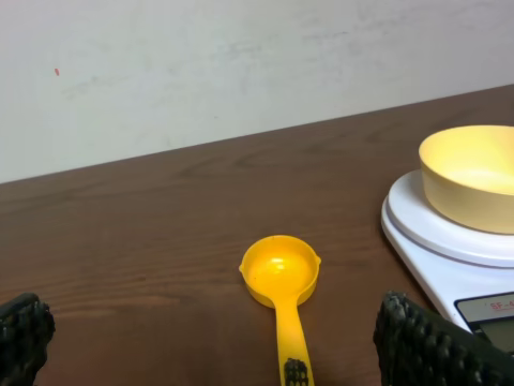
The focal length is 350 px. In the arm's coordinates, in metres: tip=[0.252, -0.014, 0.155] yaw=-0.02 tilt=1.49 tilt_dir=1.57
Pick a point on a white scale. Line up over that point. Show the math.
White scale: at (439, 238)
Spot straight below the gripper: below the image
Error right in the image ≈ 0.163 m
Error up in the image ≈ 0.158 m
Image right, in the arm's axes = (cos(yaw), sin(yaw)) = (cos(-0.02), sin(-0.02)) = (1.000, -0.020)
Image up, in the arm's axes = (-sin(yaw), cos(yaw)) = (0.020, 1.000)
Move = error right × image right + error up × image up = 0.163 × (1.000, -0.020) + 0.158 × (0.020, 1.000) = (0.166, 0.155) m
Target = tip + move = (0.252, -0.014) + (0.166, 0.155) = (0.418, 0.141) m
Distance to move = √(0.166² + 0.155²) = 0.227 m
Already lined up (within 0.02 m)? 0.227 ≥ 0.02, so no
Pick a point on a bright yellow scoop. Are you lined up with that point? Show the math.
Bright yellow scoop: at (281, 281)
Spot straight below the gripper: below the image
Error right in the image ≈ 0.033 m
Error up in the image ≈ 0.163 m
Image right, in the arm's axes = (cos(yaw), sin(yaw)) = (cos(-0.02), sin(-0.02)) = (1.000, -0.020)
Image up, in the arm's axes = (-sin(yaw), cos(yaw)) = (0.020, 1.000)
Move = error right × image right + error up × image up = 0.033 × (1.000, -0.020) + 0.163 × (0.020, 1.000) = (0.036, 0.162) m
Target = tip + move = (0.252, -0.014) + (0.036, 0.162) = (0.288, 0.148) m
Distance to move = √(0.036² + 0.162²) = 0.166 m
Lined up (within 0.02 m)? 0.166 ≥ 0.02, so no
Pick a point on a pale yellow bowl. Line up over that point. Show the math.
Pale yellow bowl: at (493, 177)
Spot straight below the gripper: below the image
Error right in the image ≈ 0.243 m
Error up in the image ≈ 0.220 m
Image right, in the arm's axes = (cos(yaw), sin(yaw)) = (cos(-0.02), sin(-0.02)) = (1.000, -0.020)
Image up, in the arm's axes = (-sin(yaw), cos(yaw)) = (0.020, 1.000)
Move = error right × image right + error up × image up = 0.243 × (1.000, -0.020) + 0.220 × (0.020, 1.000) = (0.247, 0.215) m
Target = tip + move = (0.252, -0.014) + (0.247, 0.215) = (0.499, 0.201) m
Distance to move = √(0.247² + 0.215²) = 0.327 m
Already lined up (within 0.02 m)? 0.327 ≥ 0.02, so no
